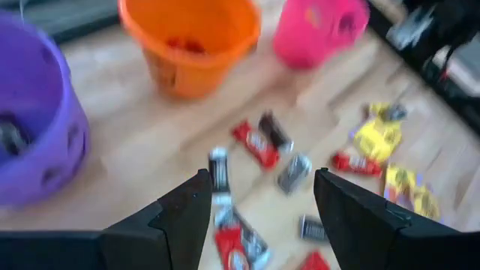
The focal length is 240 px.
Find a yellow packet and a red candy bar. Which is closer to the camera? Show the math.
Yellow packet: at (377, 137), depth ≈ 45.3 cm
Red candy bar: at (247, 135), depth ≈ 38.2 cm
Depths: 38.2 < 45.3
Closer: red candy bar
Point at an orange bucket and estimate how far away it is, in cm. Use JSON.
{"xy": [196, 34], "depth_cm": 39.2}
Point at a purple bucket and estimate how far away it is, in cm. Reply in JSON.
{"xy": [37, 94], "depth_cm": 29.9}
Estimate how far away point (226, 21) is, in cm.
36.3
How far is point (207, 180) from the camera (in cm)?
9.6
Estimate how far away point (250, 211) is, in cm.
34.8
